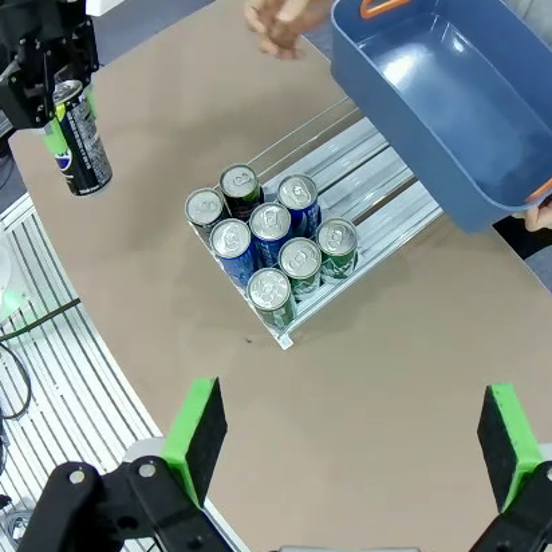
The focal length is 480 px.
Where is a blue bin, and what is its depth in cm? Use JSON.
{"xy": [476, 105], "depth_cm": 54.9}
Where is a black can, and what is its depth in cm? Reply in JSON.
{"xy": [71, 135], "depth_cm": 39.6}
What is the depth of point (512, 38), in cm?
50.4
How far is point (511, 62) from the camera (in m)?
0.528
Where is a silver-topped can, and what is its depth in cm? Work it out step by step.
Pixel: (300, 256)
Edges: (287, 274), (320, 258)
Size in the image = √((320 - 287)² + (274 - 258)²) = 37 px
Physical size ≈ 4.5 cm
Distance = focal length · physical size / size in the image = 480 · 4.5 / 37 = 58.4 cm
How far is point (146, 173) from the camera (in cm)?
76.4
